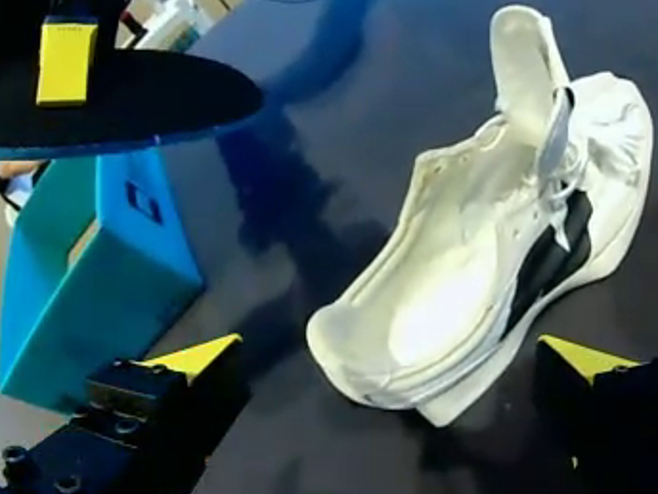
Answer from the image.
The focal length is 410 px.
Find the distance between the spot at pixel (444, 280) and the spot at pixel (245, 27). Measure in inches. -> 27.8
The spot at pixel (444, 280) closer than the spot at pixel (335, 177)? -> yes
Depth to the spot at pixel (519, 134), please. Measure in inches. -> 7.9
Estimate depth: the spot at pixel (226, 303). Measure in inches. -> 15.9
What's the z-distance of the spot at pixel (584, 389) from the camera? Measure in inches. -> 2.9
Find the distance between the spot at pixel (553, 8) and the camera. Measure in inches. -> 13.4
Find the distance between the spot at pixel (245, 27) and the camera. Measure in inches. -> 28.4
